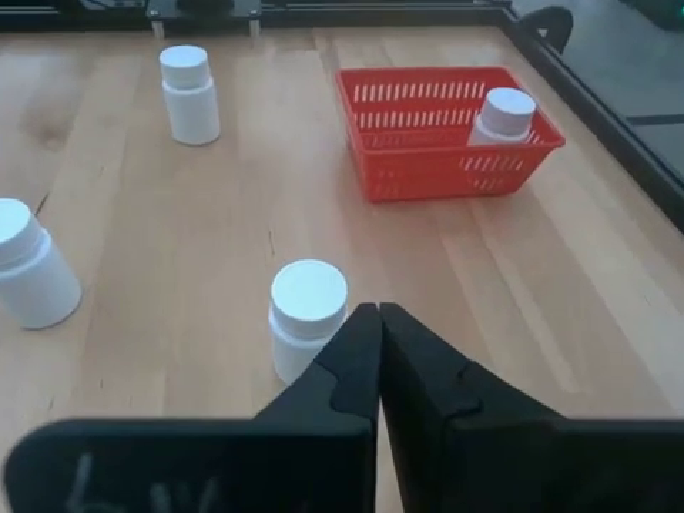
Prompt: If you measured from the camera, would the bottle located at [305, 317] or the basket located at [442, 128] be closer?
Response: the bottle

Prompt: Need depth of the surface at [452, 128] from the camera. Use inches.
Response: about 17 inches

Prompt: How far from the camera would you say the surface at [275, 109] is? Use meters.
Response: about 0.45 meters

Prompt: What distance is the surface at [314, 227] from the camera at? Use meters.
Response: about 0.35 meters

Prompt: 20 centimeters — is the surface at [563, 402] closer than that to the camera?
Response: nope

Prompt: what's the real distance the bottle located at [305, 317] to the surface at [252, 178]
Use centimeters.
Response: about 20 centimeters

